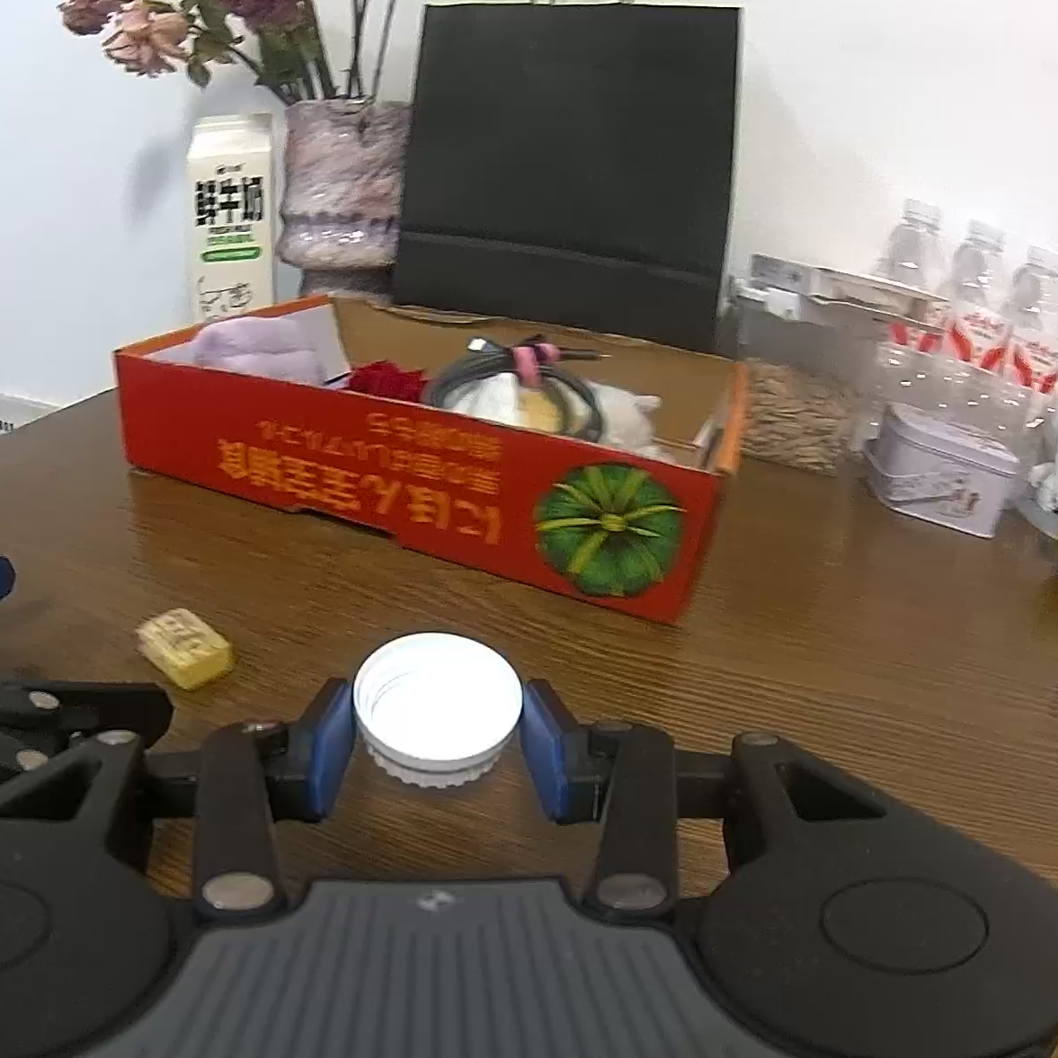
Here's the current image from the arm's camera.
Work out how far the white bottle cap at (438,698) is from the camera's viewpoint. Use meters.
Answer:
0.142 meters
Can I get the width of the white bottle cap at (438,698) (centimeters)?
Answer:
3.6 centimeters
